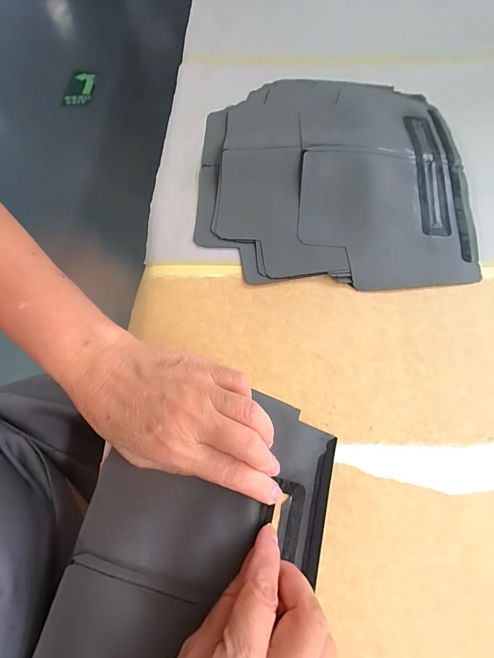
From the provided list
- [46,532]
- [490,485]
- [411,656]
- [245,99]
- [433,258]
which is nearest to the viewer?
[411,656]

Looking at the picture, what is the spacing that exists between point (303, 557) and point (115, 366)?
180 mm

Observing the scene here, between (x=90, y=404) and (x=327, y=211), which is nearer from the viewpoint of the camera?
(x=90, y=404)

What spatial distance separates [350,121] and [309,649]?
437 mm

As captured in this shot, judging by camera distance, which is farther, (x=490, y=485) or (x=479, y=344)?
(x=479, y=344)

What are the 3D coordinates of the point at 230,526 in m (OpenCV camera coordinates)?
(-0.012, 0.139, 0.243)

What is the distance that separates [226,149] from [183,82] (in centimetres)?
16.0

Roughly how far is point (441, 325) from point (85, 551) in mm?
328

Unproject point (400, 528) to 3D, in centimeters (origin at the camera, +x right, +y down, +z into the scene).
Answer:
(10.6, 13.8, 24.0)

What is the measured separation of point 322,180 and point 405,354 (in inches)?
7.39

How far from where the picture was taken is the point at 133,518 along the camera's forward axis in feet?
0.815

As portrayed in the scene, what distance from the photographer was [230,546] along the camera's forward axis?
237 millimetres

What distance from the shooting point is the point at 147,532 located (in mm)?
243

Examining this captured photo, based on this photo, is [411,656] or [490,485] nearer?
[411,656]

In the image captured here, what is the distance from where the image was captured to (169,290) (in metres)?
0.327

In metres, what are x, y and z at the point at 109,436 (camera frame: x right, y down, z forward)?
(-0.090, 0.071, 0.228)

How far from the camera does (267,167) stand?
361 millimetres

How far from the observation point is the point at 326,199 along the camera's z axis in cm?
34.2

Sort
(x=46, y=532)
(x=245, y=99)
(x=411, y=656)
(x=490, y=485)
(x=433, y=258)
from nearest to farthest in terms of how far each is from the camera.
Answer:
1. (x=411, y=656)
2. (x=490, y=485)
3. (x=46, y=532)
4. (x=433, y=258)
5. (x=245, y=99)

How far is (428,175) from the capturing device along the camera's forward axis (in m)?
0.356

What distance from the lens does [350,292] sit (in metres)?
0.322

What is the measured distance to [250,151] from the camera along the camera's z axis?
0.373 m

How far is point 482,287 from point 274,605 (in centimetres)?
30.5
